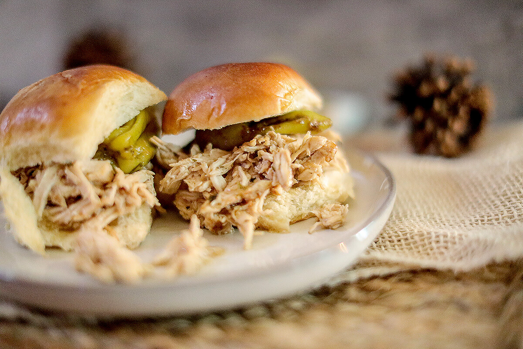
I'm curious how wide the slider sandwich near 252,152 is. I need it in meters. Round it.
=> 0.07 meters wide.
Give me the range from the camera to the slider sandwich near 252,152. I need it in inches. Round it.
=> It's roughly 7 inches from the lens.
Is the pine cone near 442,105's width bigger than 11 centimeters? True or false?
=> false
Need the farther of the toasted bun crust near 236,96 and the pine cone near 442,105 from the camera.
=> The pine cone, by depth.
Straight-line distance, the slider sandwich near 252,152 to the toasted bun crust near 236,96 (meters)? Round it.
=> Looks like 0.02 meters.
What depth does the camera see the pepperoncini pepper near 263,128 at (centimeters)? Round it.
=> It's about 18 centimeters away.
